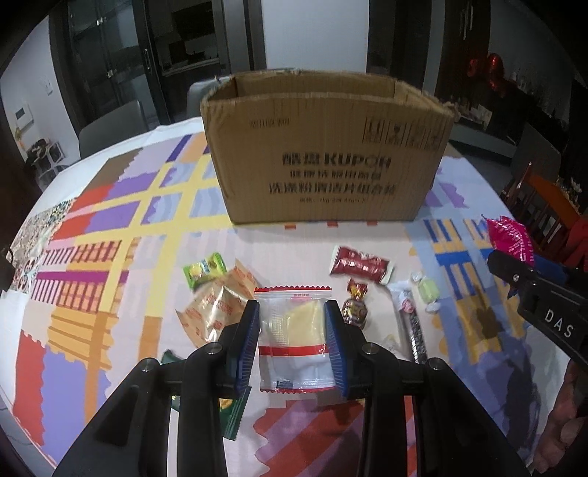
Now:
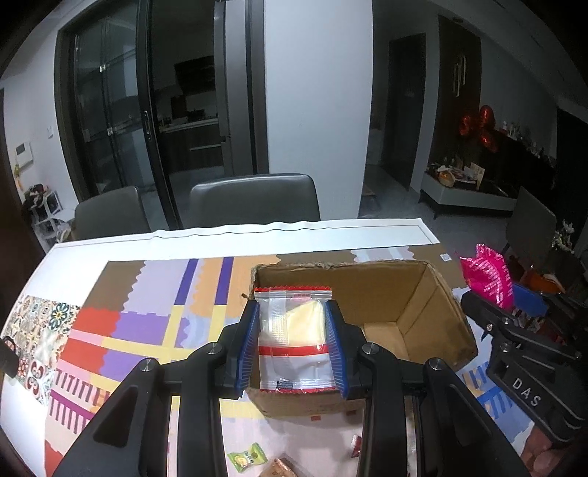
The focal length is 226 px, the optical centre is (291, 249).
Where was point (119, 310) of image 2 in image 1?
[114, 181]
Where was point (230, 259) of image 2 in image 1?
hidden
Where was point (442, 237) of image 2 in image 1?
hidden
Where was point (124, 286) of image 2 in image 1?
[122, 167]
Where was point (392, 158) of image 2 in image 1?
hidden
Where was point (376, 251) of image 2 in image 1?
hidden
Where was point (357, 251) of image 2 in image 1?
hidden
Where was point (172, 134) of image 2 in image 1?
[173, 77]
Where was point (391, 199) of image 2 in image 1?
hidden
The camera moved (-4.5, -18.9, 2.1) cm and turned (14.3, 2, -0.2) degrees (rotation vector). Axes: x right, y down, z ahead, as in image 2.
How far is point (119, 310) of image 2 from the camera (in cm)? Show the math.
In image 1: (114, 181)
Lens distortion: too large to triangulate
Depth by eye ≈ 37.2 cm
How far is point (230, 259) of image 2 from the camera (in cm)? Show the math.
In image 1: hidden, so can't triangulate
Depth by eye ≈ 50.2 cm
